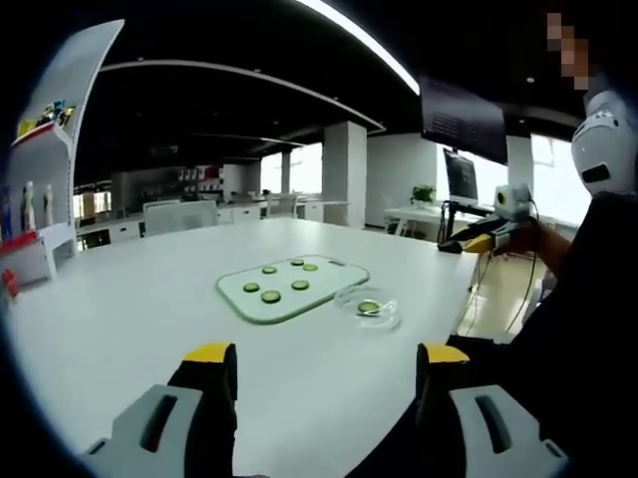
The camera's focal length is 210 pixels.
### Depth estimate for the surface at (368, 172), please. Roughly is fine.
The surface at (368, 172) sits 5.31 meters from the camera.

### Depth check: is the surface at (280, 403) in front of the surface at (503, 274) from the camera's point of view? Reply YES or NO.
YES

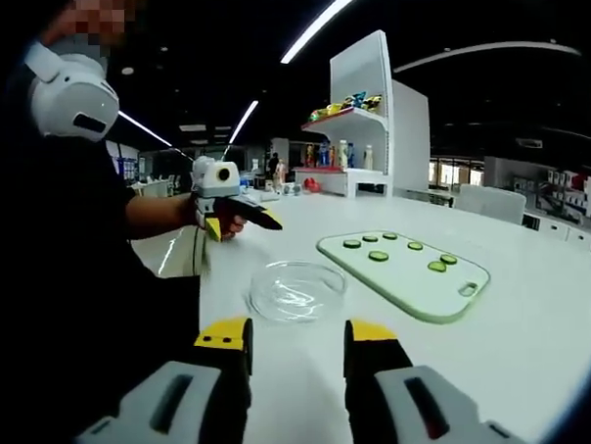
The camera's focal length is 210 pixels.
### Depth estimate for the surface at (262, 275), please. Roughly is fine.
The surface at (262, 275) sits 0.27 meters from the camera.

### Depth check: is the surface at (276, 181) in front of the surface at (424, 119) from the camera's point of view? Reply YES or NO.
YES

